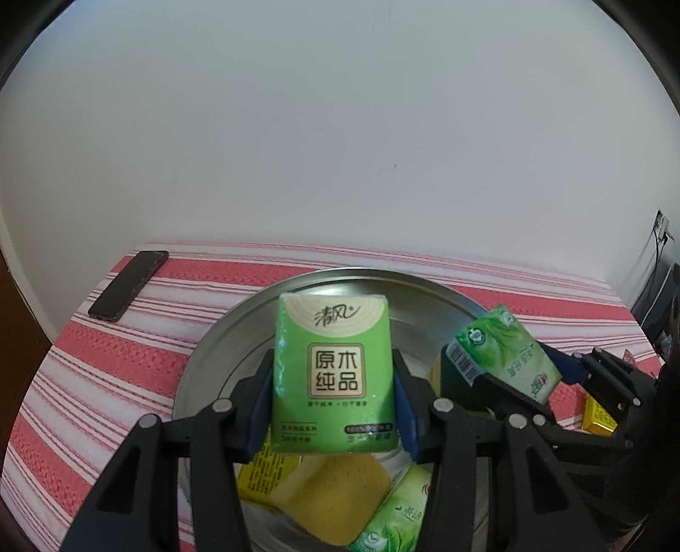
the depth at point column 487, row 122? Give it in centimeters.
About 27.2cm
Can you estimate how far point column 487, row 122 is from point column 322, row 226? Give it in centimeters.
About 30.8cm
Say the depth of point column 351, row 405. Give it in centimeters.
About 9.3cm
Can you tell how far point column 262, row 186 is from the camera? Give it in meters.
About 0.366m
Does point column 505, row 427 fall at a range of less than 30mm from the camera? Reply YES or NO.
NO
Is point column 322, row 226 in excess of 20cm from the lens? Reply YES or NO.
YES
